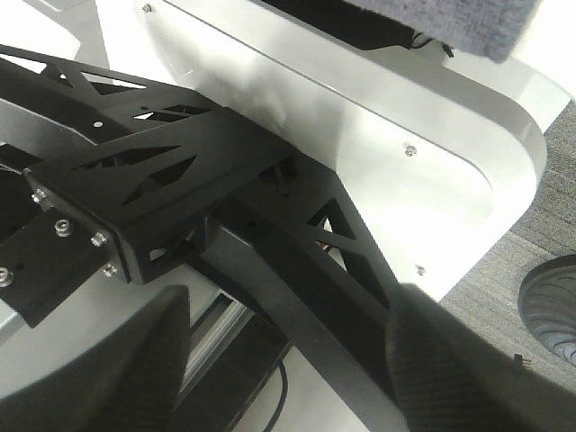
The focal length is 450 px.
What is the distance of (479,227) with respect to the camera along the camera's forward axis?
1.279 feet

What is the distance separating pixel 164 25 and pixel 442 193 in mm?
295

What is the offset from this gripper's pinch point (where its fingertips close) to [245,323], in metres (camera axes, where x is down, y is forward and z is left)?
(0.079, 0.285, 0.039)

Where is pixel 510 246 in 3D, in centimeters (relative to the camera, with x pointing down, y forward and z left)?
(10.3, 101.9, -50.0)

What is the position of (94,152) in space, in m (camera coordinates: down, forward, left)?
(-0.032, 0.303, 0.130)

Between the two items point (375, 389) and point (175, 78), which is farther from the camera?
point (175, 78)

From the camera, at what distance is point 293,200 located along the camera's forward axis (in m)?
0.361

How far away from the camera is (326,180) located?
40.6 cm

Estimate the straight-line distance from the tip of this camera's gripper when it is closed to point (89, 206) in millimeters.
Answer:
190

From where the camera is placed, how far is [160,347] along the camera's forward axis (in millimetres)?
95

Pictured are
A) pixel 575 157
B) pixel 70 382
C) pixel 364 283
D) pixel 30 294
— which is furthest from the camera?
pixel 575 157

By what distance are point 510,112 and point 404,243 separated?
15.8 cm

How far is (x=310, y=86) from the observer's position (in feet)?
1.234

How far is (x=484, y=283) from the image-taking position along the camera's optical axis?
114.2 cm

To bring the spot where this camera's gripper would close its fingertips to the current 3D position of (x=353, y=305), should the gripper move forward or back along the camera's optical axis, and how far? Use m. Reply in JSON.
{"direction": "forward", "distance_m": 0.167}

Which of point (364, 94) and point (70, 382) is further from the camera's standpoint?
point (364, 94)

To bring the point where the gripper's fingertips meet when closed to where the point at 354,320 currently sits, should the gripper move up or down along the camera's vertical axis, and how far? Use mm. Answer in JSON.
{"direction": "down", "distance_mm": 45}

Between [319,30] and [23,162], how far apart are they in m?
0.296

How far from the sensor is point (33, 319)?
254 millimetres

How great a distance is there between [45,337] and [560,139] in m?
0.829

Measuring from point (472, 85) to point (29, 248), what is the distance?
1.079 ft

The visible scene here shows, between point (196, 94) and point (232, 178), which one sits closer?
point (232, 178)

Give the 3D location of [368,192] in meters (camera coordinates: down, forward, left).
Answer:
(-0.008, 0.425, -0.076)

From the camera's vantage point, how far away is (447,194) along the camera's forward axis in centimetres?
37.9

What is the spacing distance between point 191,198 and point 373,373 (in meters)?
0.162

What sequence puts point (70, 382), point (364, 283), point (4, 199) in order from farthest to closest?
point (4, 199), point (364, 283), point (70, 382)

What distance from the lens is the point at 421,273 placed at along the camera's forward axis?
0.461 meters
